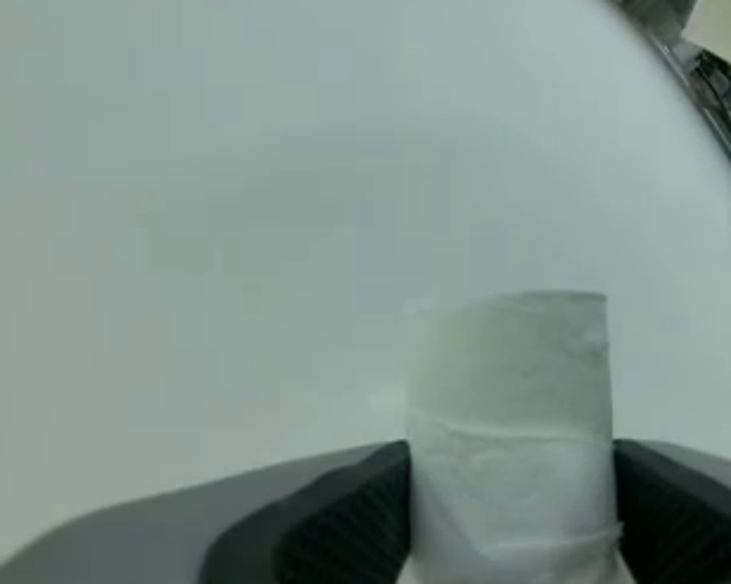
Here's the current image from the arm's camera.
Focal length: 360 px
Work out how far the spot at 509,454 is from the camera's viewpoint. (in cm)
about 7.2 centimeters

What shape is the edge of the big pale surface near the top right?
Curved, like an arc

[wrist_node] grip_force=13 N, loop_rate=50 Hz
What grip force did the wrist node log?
The logged grip force is 13 N.

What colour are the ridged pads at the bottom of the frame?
Black

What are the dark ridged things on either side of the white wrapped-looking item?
Gripper fingers

